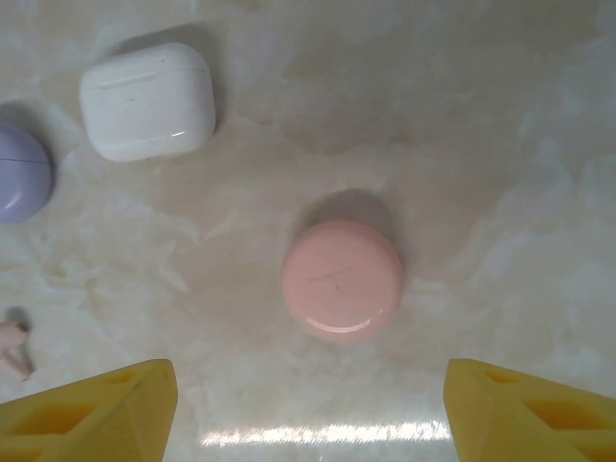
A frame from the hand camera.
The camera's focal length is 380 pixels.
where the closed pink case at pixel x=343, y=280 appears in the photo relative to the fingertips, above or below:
above
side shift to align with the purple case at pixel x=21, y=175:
left by 13 centimetres
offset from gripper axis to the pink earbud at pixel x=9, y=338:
left by 16 centimetres / down by 6 centimetres
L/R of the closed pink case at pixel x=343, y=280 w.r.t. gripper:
right
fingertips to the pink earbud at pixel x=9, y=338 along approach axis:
8 centimetres
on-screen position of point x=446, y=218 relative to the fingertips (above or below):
above
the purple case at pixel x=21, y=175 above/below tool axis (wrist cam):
up by 2 centimetres
